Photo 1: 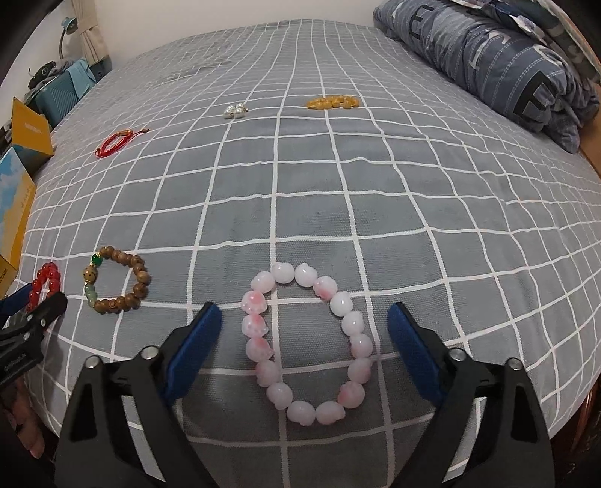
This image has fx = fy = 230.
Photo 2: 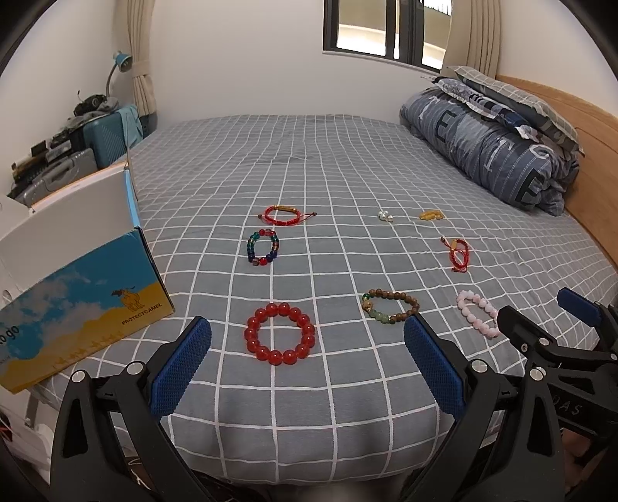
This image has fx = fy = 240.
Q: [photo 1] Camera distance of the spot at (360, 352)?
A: 9.5cm.
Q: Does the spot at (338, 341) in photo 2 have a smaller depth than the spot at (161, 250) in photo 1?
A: No.
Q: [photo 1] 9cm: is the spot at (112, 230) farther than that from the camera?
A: Yes.
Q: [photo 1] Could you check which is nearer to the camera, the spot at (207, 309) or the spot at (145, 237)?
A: The spot at (207, 309).
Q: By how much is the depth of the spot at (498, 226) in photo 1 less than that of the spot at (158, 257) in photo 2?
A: 16.1cm.
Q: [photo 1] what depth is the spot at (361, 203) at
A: 14.9cm.
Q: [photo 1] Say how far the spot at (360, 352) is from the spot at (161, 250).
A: 12.9cm.
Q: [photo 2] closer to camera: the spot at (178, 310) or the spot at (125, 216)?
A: The spot at (178, 310).
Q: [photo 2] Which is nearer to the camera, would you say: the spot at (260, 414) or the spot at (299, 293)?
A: The spot at (260, 414).
